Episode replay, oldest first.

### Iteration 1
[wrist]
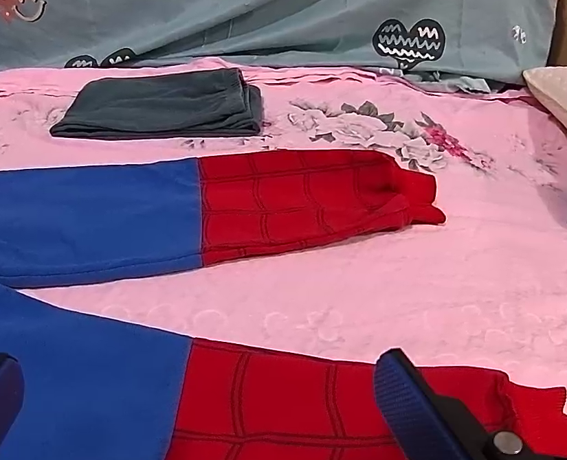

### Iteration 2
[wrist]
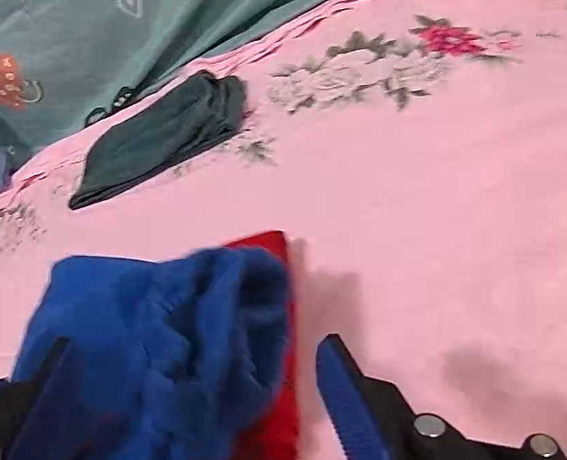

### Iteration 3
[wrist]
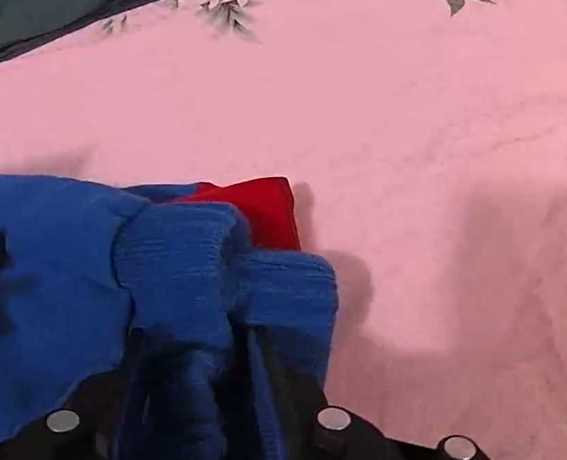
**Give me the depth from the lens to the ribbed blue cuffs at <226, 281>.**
118 mm

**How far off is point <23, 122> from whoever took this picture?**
262 mm

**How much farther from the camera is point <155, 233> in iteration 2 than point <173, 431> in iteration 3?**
299 mm

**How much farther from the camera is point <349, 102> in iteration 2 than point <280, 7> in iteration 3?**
154 mm

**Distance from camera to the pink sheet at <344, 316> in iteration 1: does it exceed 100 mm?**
Yes

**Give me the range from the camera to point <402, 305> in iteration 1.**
291 mm

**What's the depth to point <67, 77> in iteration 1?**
621 mm

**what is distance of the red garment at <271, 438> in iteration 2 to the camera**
178 mm

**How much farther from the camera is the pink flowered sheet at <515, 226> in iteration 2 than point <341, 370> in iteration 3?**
81 mm

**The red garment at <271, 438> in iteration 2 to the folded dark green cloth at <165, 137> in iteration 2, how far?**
409 mm

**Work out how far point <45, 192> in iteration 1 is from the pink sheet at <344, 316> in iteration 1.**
304 mm

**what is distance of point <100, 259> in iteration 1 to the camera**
301 mm

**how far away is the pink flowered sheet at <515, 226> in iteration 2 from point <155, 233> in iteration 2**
314 mm

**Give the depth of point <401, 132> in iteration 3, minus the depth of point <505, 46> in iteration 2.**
-183 mm

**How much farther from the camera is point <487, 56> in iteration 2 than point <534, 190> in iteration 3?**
206 mm

